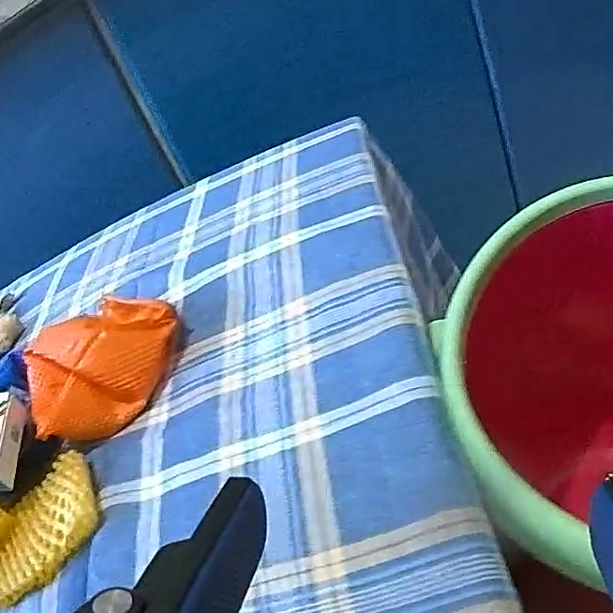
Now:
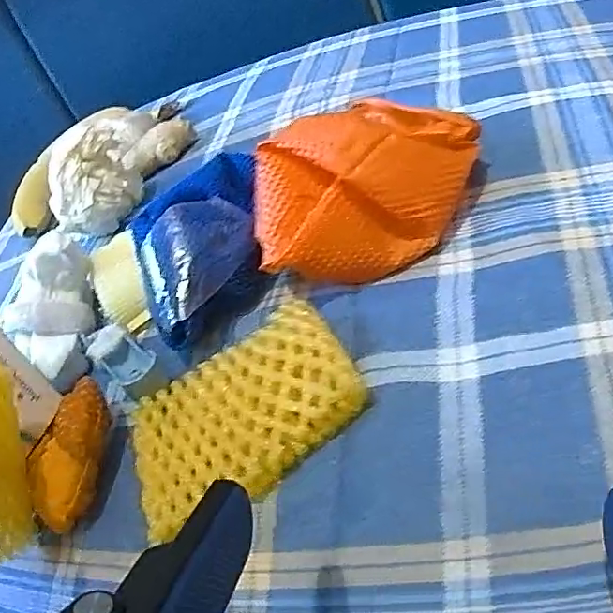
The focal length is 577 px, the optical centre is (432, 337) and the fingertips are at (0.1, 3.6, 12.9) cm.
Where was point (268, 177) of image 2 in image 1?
[32, 374]
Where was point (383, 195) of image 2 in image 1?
[101, 376]
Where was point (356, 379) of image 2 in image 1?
[87, 506]
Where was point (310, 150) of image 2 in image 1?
[52, 353]
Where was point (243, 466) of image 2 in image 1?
[31, 571]
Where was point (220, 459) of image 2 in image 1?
[20, 567]
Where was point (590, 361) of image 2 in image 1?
[222, 474]
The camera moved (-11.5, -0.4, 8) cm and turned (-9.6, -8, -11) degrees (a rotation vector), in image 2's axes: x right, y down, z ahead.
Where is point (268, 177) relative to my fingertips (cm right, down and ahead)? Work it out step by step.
In image 1: (32, 374)
Lens distortion: too large to triangulate
Depth ≈ 20.5 cm
Right of the camera ≈ -6.2 cm
Down from the camera ≈ -6.0 cm
From the fingertips = (right, down, depth) − fingertips = (-6.2, -6.0, 20.5) − (0.1, 3.6, 12.9) = (-6.3, -9.6, 7.6) cm
If I closed now, would that point be between the fingertips? no
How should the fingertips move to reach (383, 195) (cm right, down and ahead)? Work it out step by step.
In image 1: (101, 376)
Lens distortion: too large to triangulate
Depth ≈ 20.9 cm
Right of the camera ≈ -1.8 cm
Down from the camera ≈ -5.3 cm
From the fingertips = (right, down, depth) − fingertips = (-1.8, -5.3, 20.9) − (0.1, 3.6, 12.9) = (-1.9, -8.9, 8.0) cm
If I closed now, would that point be between the fingertips? no
